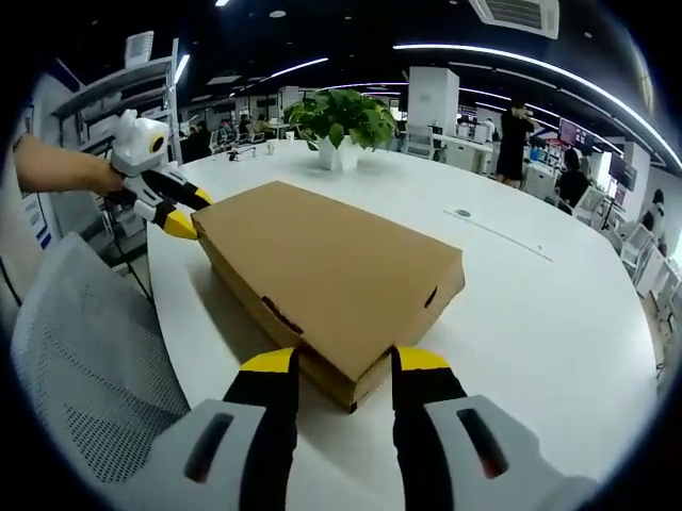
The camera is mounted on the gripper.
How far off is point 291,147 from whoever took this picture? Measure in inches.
50.8 in.

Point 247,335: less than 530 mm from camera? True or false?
True.

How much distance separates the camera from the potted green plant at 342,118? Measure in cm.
59.8 cm.

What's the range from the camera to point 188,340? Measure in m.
0.197 m.

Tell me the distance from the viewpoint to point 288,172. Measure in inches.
29.0 in.

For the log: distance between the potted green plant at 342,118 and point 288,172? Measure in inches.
10.6 in.

